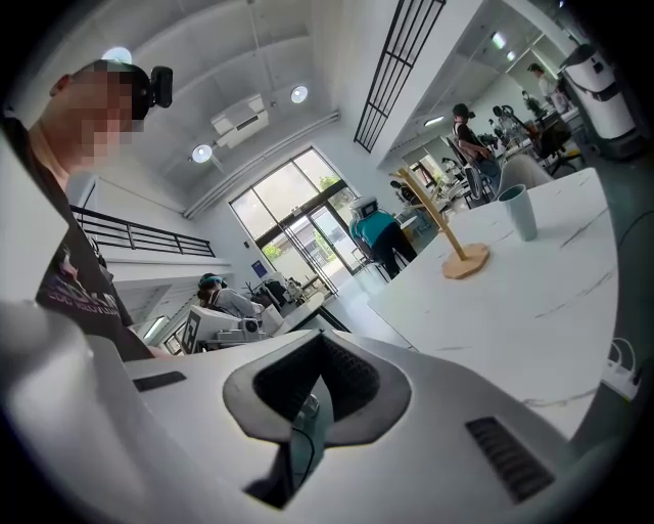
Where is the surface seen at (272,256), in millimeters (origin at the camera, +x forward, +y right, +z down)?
(4377, -1503, -31)

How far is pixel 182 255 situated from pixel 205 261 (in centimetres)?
68.3

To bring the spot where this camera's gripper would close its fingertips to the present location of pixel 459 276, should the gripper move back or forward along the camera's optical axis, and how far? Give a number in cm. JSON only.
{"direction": "forward", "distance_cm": 23.8}

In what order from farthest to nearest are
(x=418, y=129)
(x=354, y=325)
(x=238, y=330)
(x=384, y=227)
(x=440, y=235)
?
(x=418, y=129) → (x=354, y=325) → (x=384, y=227) → (x=440, y=235) → (x=238, y=330)

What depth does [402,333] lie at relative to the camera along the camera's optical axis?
0.357m

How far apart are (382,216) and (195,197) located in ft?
16.835

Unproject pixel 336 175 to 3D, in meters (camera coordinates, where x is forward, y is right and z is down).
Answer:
(4.612, 0.407, -2.619)

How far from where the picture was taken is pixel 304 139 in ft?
14.203

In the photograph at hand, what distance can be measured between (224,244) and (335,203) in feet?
11.764

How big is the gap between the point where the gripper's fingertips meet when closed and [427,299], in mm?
424

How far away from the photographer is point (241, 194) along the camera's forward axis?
4.339m

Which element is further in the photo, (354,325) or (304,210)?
(304,210)

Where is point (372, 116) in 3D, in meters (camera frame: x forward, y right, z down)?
(3.248, 1.320, -3.845)

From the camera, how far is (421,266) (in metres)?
0.573

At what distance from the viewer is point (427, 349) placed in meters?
0.258

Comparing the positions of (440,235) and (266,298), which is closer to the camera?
(440,235)

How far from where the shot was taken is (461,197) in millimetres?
3499

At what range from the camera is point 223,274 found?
3689 millimetres

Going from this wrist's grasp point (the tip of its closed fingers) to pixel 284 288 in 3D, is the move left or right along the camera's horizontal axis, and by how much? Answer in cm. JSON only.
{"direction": "left", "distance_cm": 104.6}

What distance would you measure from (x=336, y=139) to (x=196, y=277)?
5.613 metres

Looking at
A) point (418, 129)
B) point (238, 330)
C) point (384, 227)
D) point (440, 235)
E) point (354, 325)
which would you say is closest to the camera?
point (238, 330)

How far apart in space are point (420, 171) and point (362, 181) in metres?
2.248

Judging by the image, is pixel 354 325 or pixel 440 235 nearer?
pixel 440 235

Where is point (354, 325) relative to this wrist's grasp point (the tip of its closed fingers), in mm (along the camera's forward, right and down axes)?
(2125, 467, 995)

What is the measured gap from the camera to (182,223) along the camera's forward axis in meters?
3.386

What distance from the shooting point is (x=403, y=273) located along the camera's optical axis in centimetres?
65.0

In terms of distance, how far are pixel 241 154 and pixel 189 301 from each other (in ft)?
14.487
